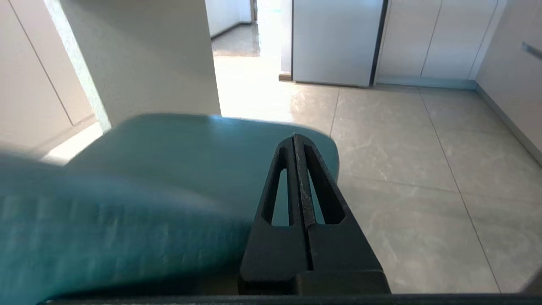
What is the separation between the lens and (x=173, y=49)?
85.6 centimetres

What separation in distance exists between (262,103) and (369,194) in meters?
1.031

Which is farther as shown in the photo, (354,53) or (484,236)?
(354,53)

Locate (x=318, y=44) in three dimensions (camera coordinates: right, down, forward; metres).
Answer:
(0.332, -0.813, 2.012)

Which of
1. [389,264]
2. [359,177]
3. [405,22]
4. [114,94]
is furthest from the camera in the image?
[405,22]

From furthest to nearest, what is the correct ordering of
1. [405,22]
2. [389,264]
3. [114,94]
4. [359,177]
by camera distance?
[405,22]
[359,177]
[389,264]
[114,94]

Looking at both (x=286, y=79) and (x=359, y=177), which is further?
(x=286, y=79)

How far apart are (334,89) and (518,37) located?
1.086 meters

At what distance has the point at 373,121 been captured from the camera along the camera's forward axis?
1.701 metres

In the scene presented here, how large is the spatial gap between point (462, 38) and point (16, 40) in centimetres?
254.7

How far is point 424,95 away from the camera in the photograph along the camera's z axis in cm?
196.4

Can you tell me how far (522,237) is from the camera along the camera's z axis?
100.1 cm

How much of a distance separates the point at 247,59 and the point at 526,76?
213.0cm

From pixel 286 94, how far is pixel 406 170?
3.435 feet

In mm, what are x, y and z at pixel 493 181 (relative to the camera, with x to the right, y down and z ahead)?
(1013, 121, 1247)

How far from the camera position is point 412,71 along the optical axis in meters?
2.023

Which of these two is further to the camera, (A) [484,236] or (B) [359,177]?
(B) [359,177]

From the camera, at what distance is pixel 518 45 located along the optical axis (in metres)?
1.524

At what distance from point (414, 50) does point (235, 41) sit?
207.3 centimetres

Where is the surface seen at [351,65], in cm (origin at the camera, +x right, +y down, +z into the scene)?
(58.1, -66.4, 203.2)

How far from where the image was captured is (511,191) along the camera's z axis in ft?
3.900

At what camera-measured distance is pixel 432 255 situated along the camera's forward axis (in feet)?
3.102

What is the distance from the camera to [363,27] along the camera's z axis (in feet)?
6.117
